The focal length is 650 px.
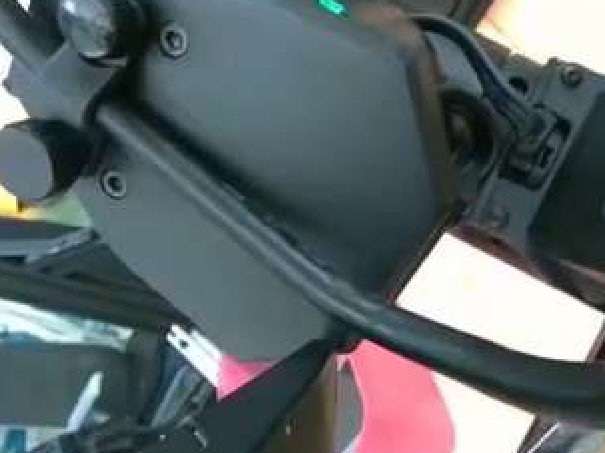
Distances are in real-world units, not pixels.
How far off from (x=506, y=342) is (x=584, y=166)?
0.225 metres

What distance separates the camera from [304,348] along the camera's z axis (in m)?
0.102

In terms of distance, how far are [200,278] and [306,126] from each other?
3.4 cm

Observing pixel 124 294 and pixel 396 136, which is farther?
pixel 124 294

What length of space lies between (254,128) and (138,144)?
0.065 feet

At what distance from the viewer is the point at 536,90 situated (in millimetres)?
154

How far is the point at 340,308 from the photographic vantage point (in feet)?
0.311

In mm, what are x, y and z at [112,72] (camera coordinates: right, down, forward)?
(-30, -25, 113)

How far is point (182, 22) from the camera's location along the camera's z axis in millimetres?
108

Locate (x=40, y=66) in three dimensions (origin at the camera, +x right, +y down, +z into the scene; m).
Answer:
(-0.042, -0.026, 0.118)

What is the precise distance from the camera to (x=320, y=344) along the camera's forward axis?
0.104m

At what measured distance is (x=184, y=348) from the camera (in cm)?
64.4

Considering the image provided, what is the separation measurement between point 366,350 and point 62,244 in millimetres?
324

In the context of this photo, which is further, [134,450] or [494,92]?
[134,450]

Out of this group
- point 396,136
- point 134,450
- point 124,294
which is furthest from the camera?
point 134,450

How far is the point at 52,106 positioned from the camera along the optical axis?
0.390ft

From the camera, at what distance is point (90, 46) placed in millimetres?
112

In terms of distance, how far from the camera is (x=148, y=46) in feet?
0.365

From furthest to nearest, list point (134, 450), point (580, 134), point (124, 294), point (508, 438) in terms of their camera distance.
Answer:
point (134, 450), point (124, 294), point (508, 438), point (580, 134)

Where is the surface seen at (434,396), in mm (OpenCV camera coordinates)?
(79, 102, 380)

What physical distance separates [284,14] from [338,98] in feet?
0.047

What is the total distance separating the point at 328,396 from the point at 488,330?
290 millimetres

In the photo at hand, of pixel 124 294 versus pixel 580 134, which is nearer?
pixel 580 134
